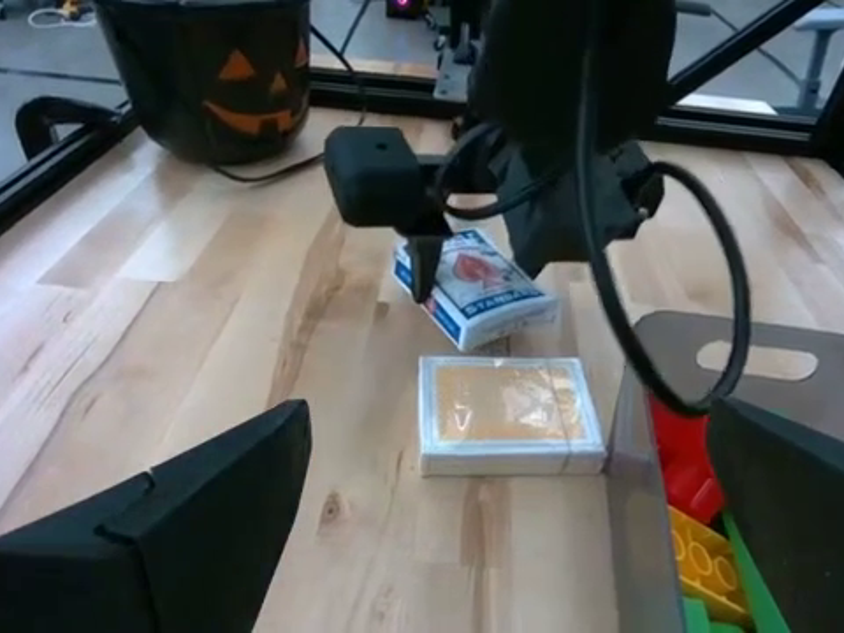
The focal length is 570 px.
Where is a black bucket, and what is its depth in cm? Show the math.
Location: (208, 53)
Opposite edges: (123, 82), (308, 82)
Span in pixels = 308 - 123 = 185 px
Physical span ≈ 14.4 cm
Depth = focal length × physical span / span in pixels = 570 × 14.4 / 185 = 44.4 cm
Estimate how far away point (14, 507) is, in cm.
24.9
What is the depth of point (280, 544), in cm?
9.3
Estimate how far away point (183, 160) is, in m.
0.497
